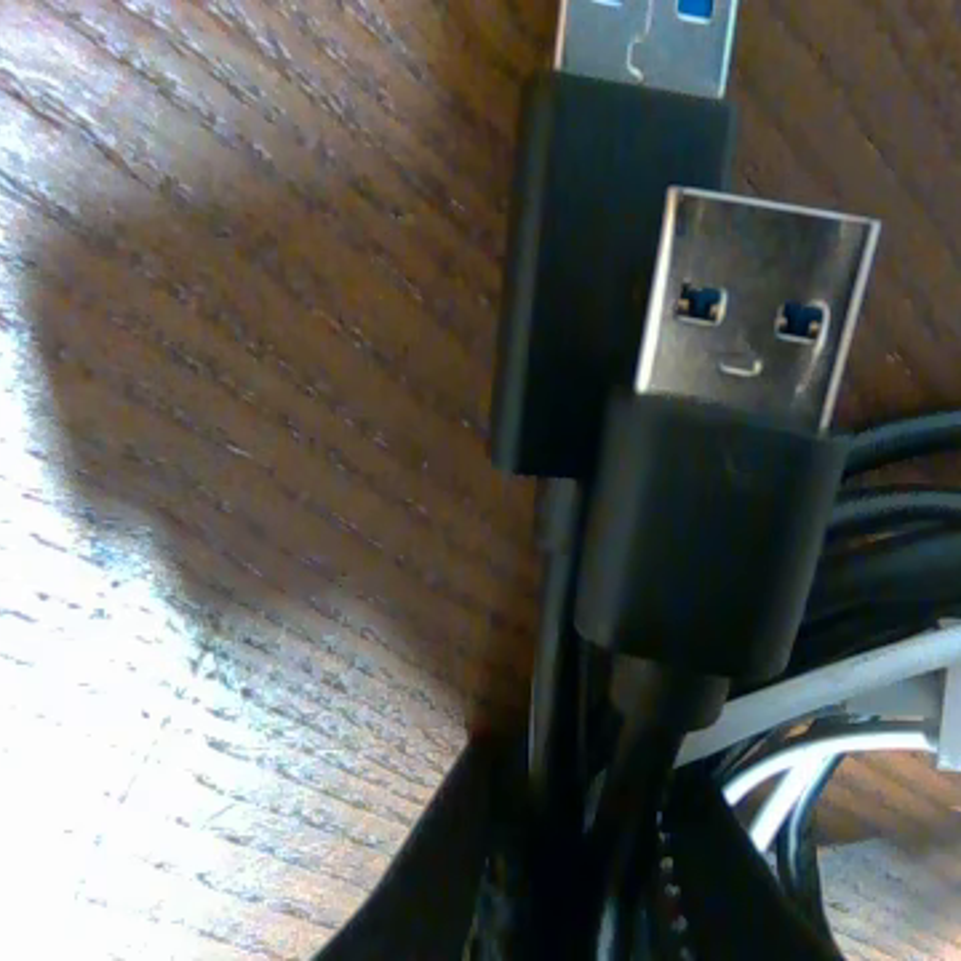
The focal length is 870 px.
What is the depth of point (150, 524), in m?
0.072
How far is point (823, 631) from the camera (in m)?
0.078
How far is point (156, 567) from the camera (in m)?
0.074
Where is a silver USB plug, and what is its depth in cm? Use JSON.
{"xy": [764, 265], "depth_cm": 5.3}
